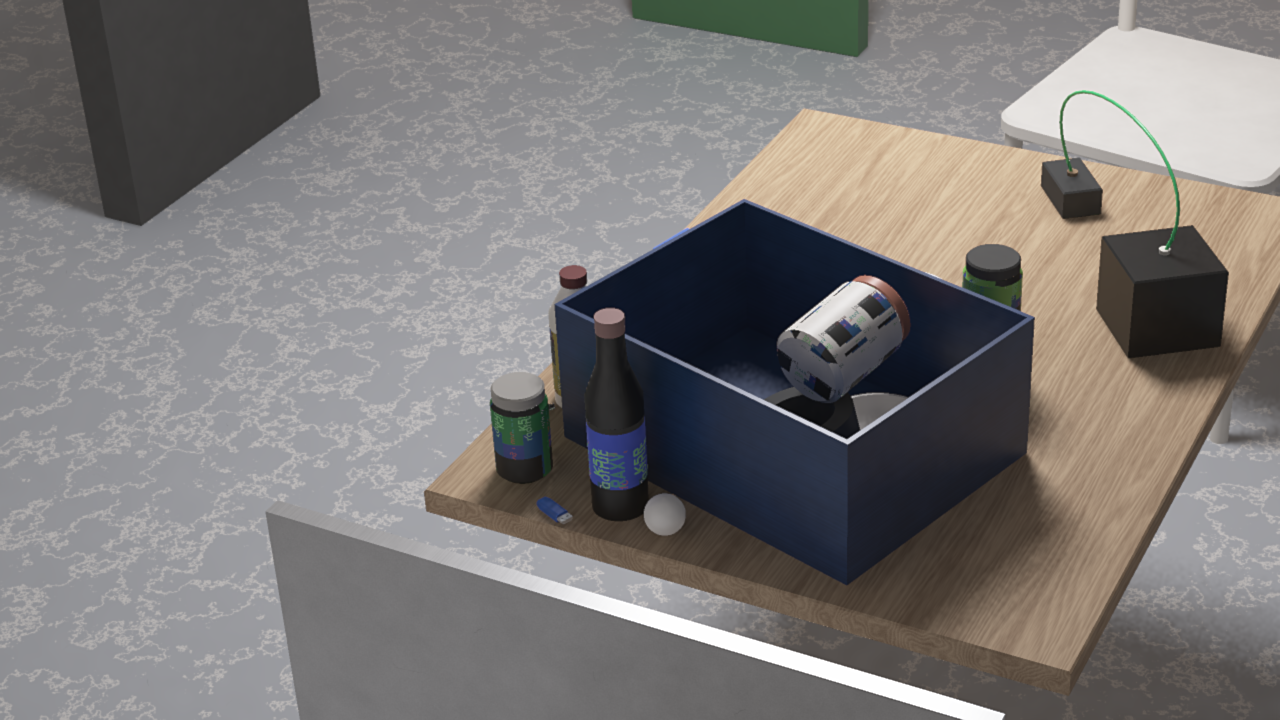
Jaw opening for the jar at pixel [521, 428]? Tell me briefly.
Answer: Around 0.06 m across.
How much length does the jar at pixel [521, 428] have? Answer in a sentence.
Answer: It measures roughly 0.12 m.
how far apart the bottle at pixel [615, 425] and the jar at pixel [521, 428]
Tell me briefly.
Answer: Just about 0.13 m.
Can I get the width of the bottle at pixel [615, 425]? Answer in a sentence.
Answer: That'd be about 0.06 m.
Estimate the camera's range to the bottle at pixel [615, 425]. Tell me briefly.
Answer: Estimated at 2.28 m.
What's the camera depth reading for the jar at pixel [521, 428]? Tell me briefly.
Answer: Around 2.36 m.
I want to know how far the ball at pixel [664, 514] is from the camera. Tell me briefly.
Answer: 2.29 m.
